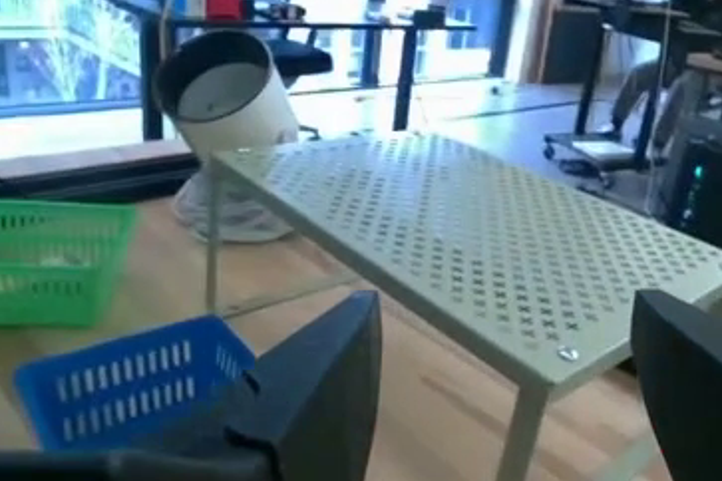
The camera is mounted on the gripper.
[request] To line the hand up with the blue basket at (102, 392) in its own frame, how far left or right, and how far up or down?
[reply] left: 221 mm; down: 181 mm
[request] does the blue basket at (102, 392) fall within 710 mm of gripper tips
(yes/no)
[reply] yes
